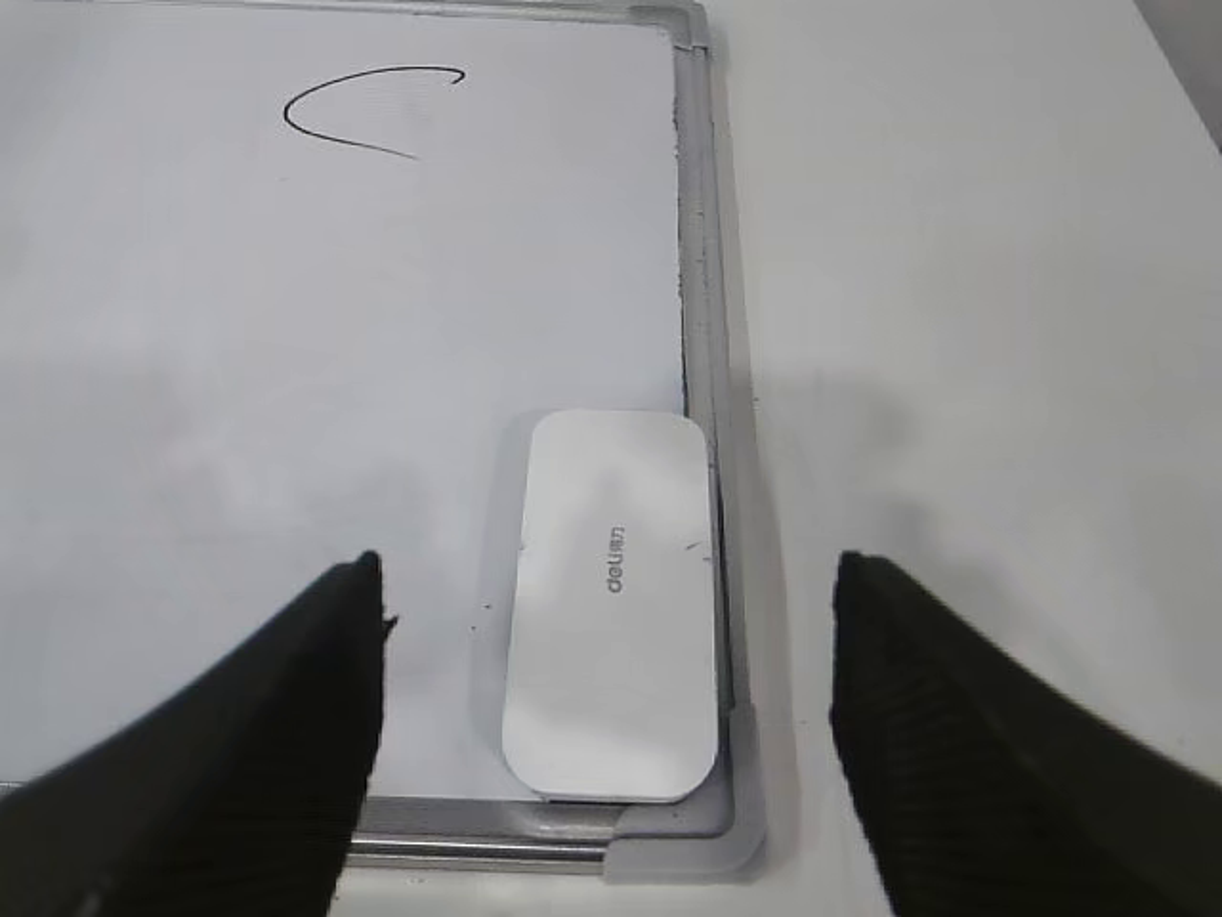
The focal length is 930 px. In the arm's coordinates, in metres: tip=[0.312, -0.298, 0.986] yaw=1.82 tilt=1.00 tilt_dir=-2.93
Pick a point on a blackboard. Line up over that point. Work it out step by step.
Blackboard: at (230, 381)
Going straight down, the gripper lands at: (568, 850)
Error right in the picture ~ -0.134 m
Error up in the picture ~ 0.175 m
Picture right, in the arm's axes = (cos(yaw), sin(yaw)) = (cos(1.82), sin(1.82)) = (-0.247, 0.969)
Picture up, in the arm's axes = (-sin(yaw), cos(yaw)) = (-0.969, -0.247)
Move = error right * picture right + error up * picture up = -0.134 * (-0.247, 0.969) + 0.175 * (-0.969, -0.247) = (-0.136, -0.173) m
Goal = tip + move = (0.312, -0.298) + (-0.136, -0.173) = (0.176, -0.471) m
Distance to move = sqrt((-0.136)**2 + (-0.173)**2) = 0.220 m
Already lined up (within 0.02 m)? 0.220 >= 0.02, so no
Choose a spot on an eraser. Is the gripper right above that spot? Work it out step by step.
Eraser: at (613, 604)
Going straight down, the gripper lands at: (568, 850)
Error right in the picture ~ 0.012 m
Error up in the picture ~ 0.065 m
Picture right, in the arm's axes = (cos(yaw), sin(yaw)) = (cos(1.82), sin(1.82)) = (-0.247, 0.969)
Picture up, in the arm's axes = (-sin(yaw), cos(yaw)) = (-0.969, -0.247)
Move = error right * picture right + error up * picture up = 0.012 * (-0.247, 0.969) + 0.065 * (-0.969, -0.247) = (-0.066, -0.004) m
Goal = tip + move = (0.312, -0.298) + (-0.066, -0.004) = (0.246, -0.302) m
Distance to move = sqrt((-0.066)**2 + (-0.004)**2) = 0.066 m
Lined up (within 0.02 m)? 0.066 >= 0.02, so no
